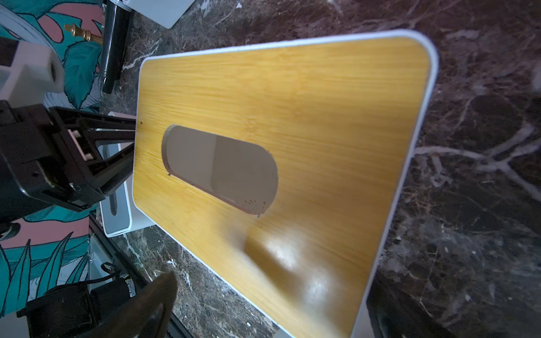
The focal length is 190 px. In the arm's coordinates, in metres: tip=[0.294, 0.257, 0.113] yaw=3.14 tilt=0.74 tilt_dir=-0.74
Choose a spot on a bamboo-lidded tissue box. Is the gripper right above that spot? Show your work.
Bamboo-lidded tissue box: at (277, 133)
Going straight down, the gripper lands at: (269, 282)
Offset right in the picture ~ 0.006 m
Offset up in the picture ~ 0.069 m
Picture right, in the arm's axes = (cos(yaw), sin(yaw)) = (cos(3.14), sin(3.14)) = (-1.000, 0.002)
Picture up, in the arm's axes = (-sin(yaw), cos(yaw)) = (-0.002, -1.000)
Move = offset right * picture right + offset up * picture up = 0.006 * (-1.000, 0.002) + 0.069 * (-0.002, -1.000) = (-0.006, -0.069) m
New position = tip + move = (0.294, 0.257) + (-0.006, -0.069) = (0.288, 0.188) m
Distance to move = sqrt((-0.006)**2 + (-0.069)**2) = 0.069 m
Lined up (within 0.02 m)? 0.069 >= 0.02, so no
